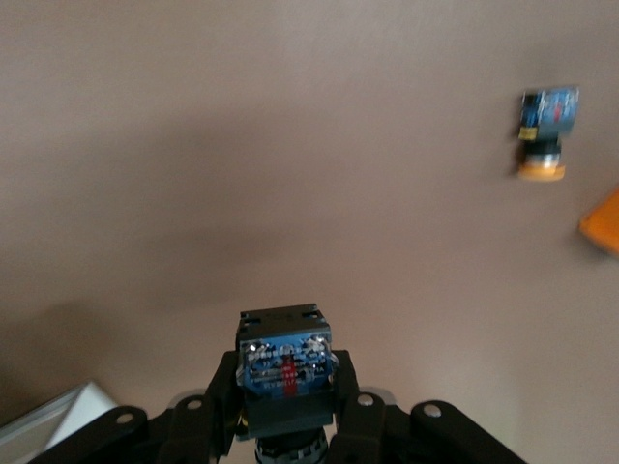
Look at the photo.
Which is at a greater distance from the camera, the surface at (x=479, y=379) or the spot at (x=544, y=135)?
The surface at (x=479, y=379)

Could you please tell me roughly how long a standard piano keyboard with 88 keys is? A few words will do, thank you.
About 1.2 metres

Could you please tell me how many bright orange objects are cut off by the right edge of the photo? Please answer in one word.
One

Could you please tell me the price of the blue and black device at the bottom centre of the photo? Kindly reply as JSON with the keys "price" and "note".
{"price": null, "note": "The price can't be told from the photo."}

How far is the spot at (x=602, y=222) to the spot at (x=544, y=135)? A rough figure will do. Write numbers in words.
Five inches

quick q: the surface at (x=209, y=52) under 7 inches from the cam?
No

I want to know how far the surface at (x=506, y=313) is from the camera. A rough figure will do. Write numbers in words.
Seventeen inches

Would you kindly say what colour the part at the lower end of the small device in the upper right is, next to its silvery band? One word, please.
Orange

